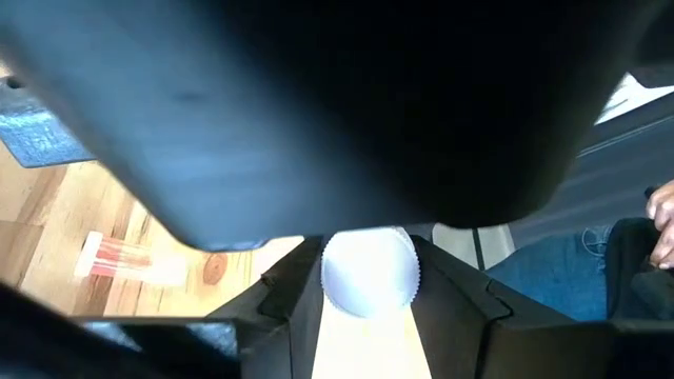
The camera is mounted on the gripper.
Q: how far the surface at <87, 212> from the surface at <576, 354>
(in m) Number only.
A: 0.273
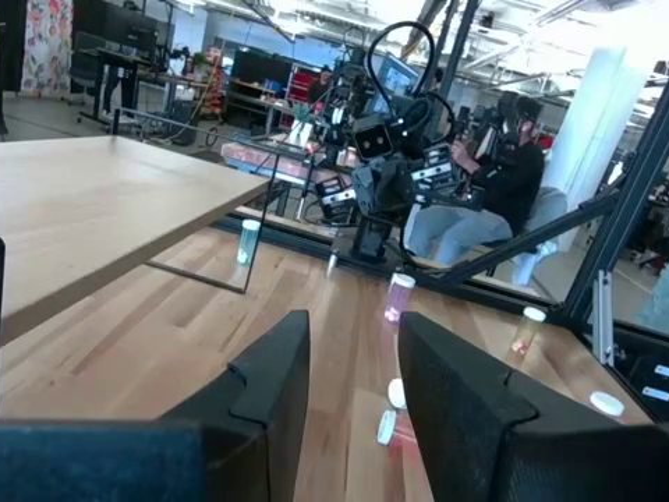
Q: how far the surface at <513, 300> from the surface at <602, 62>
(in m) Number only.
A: 3.235
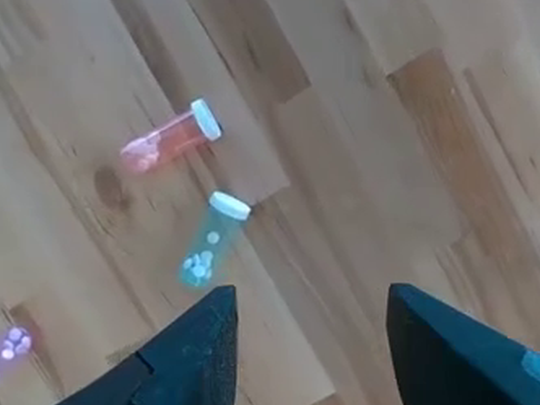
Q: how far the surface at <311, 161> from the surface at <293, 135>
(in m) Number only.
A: 0.021
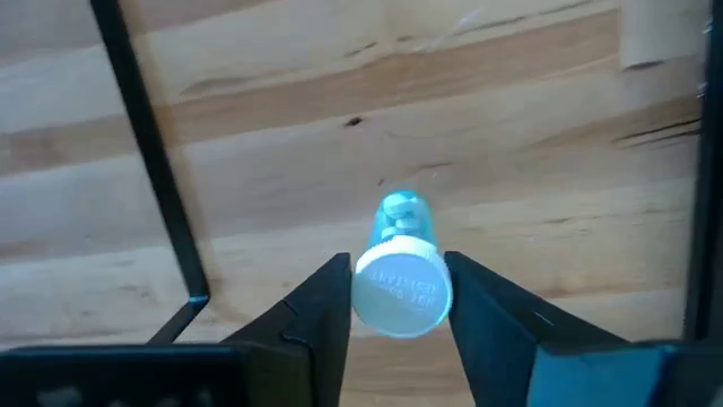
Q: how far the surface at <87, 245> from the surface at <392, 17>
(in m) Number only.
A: 0.177
